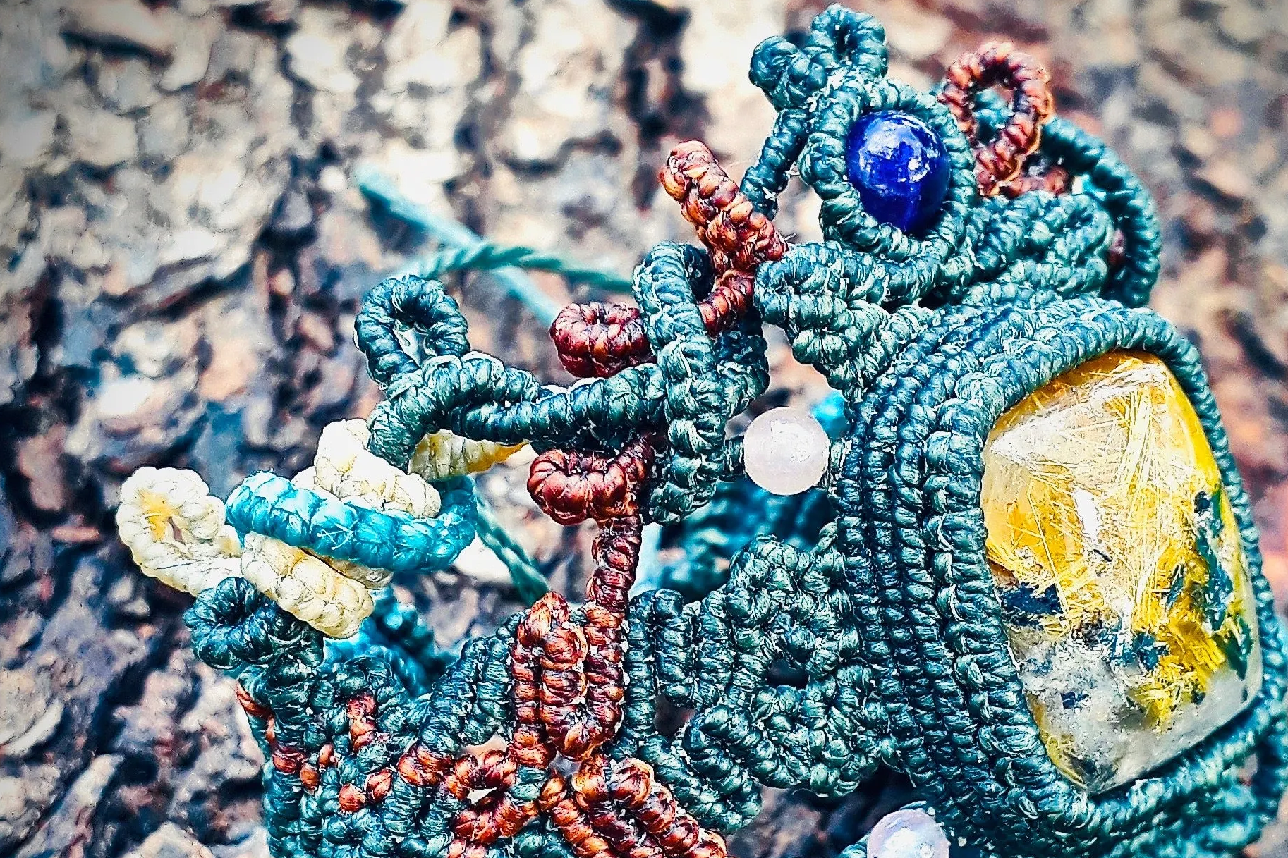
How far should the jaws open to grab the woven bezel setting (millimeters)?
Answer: 21
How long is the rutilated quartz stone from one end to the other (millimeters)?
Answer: 22
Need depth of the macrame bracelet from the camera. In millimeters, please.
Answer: 111
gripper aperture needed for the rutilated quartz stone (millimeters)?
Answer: 13
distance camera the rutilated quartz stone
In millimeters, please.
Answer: 108
